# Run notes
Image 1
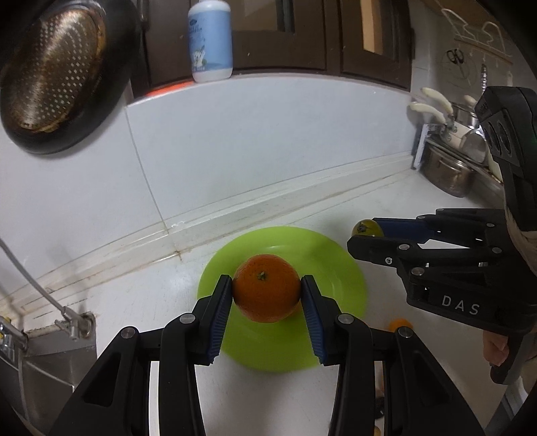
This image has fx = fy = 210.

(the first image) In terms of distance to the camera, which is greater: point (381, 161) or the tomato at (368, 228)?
Point (381, 161)

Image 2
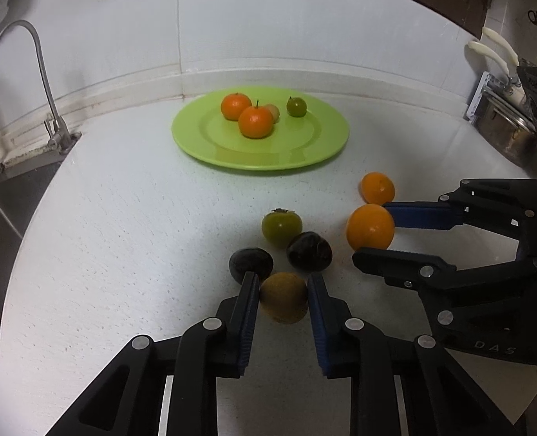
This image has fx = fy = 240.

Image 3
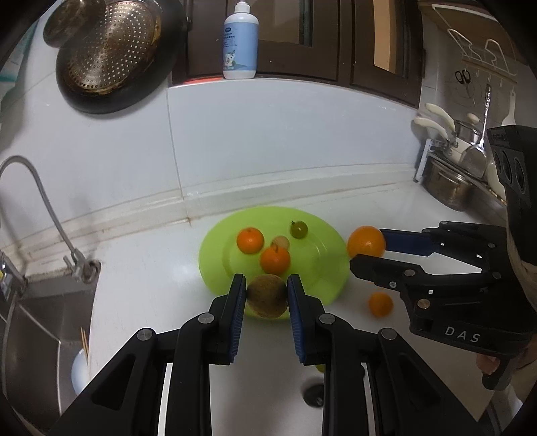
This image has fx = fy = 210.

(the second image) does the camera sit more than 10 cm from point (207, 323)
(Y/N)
N

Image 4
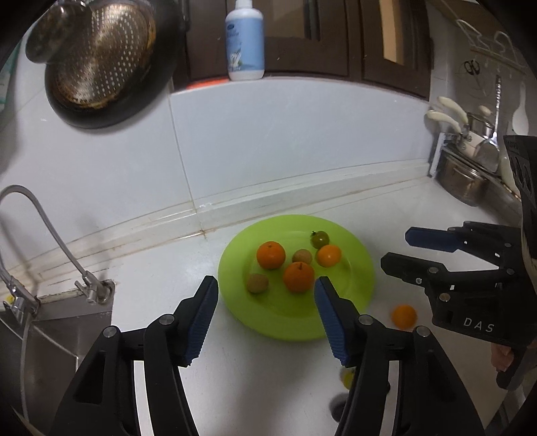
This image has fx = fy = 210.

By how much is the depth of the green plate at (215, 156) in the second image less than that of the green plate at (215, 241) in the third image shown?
8.6 cm

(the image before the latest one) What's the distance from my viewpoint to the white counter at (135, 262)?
29.1 cm

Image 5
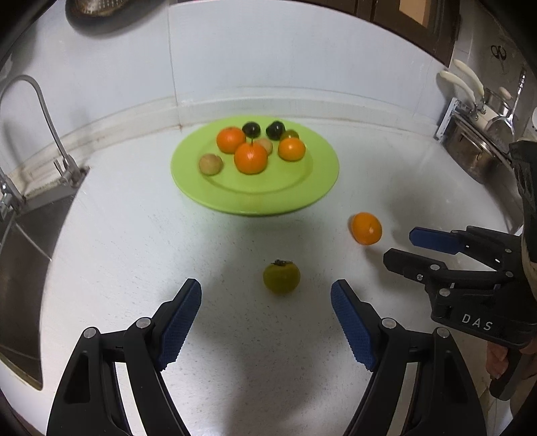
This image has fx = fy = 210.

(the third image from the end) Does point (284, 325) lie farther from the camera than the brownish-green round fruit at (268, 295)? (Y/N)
Y

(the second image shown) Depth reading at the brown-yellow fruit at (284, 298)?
11.6 cm

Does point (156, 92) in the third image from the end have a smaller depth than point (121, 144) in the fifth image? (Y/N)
Y

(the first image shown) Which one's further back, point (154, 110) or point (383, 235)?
Point (154, 110)

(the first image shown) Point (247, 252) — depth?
30.8 cm

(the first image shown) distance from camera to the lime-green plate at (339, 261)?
28.0 cm

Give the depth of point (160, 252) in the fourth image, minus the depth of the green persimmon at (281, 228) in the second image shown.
17.1 cm

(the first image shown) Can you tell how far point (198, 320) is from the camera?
7.6 cm

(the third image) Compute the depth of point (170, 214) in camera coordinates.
36.2 cm

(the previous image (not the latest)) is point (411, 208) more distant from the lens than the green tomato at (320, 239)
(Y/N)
Y

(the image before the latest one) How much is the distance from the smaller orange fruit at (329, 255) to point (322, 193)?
18.2 cm

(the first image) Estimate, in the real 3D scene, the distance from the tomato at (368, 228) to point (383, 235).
1.5 cm

